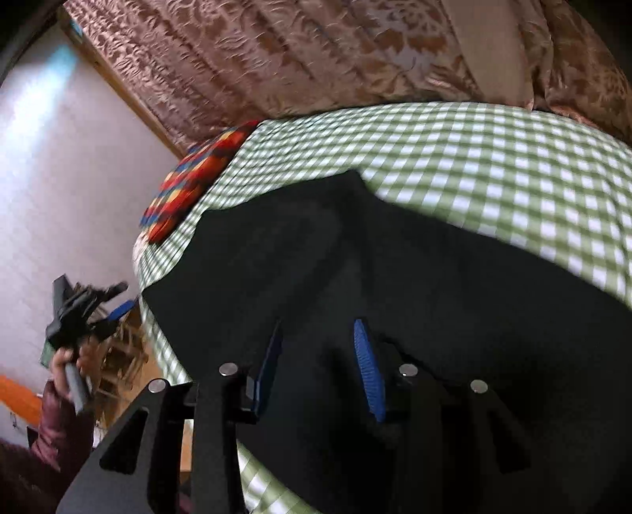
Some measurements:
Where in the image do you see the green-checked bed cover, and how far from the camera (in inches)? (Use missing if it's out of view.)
493,158, 7 inches
